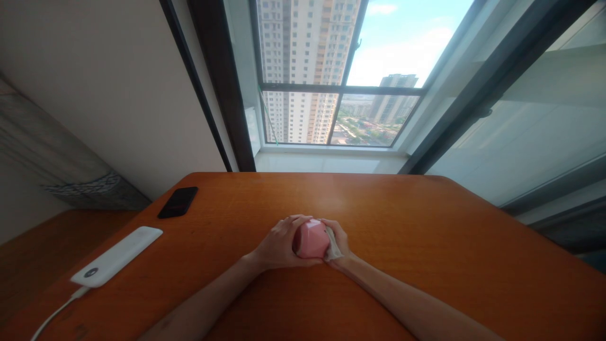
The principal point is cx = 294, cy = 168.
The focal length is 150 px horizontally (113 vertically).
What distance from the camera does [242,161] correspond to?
78.2 cm

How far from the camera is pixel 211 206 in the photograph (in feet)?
1.666

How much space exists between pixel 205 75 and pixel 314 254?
28.79 inches

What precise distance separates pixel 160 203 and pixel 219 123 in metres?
0.452

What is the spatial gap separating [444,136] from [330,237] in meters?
0.825

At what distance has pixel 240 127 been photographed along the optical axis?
0.649m

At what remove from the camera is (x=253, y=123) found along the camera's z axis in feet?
6.453

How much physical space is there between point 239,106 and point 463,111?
91.7 centimetres

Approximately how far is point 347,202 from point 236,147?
59.1 cm

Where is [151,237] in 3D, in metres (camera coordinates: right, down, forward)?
(-0.383, 0.245, 0.392)

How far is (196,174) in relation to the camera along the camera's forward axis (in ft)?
2.442

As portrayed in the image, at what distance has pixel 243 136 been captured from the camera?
0.689m

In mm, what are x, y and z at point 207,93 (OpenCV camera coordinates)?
(-289, -336, 492)

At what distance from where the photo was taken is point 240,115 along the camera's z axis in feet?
2.012

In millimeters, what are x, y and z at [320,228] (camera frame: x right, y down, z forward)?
(61, 176, 327)

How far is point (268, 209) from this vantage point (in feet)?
1.605

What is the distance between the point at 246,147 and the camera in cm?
73.1
